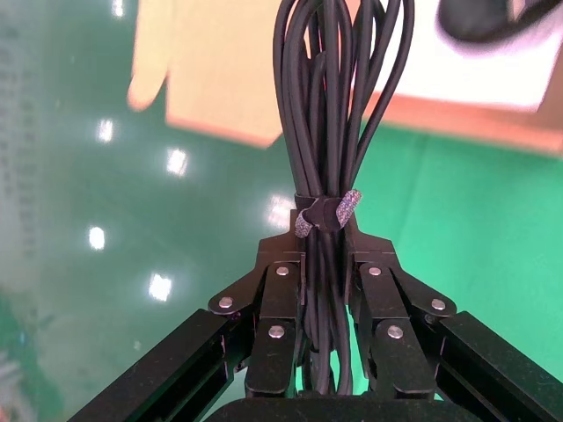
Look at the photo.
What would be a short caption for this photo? Gripper holding a bundled black cable
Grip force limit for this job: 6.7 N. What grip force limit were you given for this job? 6.7 N
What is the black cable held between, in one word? Jaws
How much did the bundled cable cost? Can't tell from a photo.
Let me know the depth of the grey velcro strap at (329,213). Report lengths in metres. 0.139
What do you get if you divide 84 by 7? Dividing 84 by 7 gives 12.
